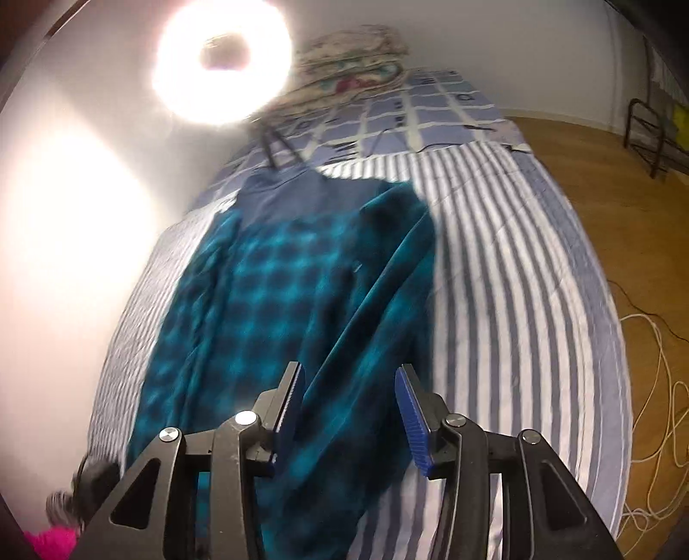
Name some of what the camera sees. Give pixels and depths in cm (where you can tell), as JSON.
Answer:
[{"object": "ring light", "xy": [222, 60]}, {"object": "striped bed", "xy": [516, 302], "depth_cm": 24.3}]

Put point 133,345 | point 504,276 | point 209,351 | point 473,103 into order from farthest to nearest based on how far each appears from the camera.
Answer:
point 473,103 > point 133,345 > point 209,351 > point 504,276

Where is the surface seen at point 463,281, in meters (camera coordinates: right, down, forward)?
(0.135, -0.017, 0.280)

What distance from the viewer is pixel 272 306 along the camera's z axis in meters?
0.349

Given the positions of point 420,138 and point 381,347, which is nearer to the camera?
point 381,347

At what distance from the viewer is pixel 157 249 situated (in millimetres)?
628

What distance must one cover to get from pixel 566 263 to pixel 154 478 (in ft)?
1.282

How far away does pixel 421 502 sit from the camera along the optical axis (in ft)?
0.574

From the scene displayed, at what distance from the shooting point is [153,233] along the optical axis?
0.642m

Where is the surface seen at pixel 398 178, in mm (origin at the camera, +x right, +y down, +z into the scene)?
(94, -210, 431)

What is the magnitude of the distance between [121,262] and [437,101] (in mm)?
1069

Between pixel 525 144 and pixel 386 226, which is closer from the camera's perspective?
pixel 386 226

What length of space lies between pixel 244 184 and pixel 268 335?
402 mm

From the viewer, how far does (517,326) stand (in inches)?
9.04

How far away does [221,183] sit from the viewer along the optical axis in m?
0.752

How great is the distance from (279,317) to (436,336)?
194mm

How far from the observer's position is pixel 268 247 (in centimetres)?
42.1

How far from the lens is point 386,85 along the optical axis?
0.781 meters
